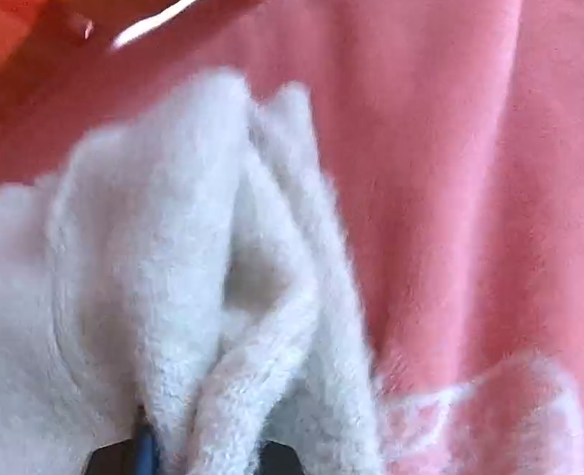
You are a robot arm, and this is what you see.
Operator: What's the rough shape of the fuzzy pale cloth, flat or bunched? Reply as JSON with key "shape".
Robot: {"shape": "bunched"}
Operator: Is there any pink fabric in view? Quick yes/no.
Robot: Yes, there is.
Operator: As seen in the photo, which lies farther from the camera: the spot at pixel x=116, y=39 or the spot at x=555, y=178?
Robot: spot at pixel x=116, y=39
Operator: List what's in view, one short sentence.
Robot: A fuzzy off-white garment or cloth, pink fabric, an orange-red area at the top left, and dark gripper tips at the bottom edge.
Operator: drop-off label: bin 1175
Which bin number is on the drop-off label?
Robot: bin 1175
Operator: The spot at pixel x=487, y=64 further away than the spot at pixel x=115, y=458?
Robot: yep
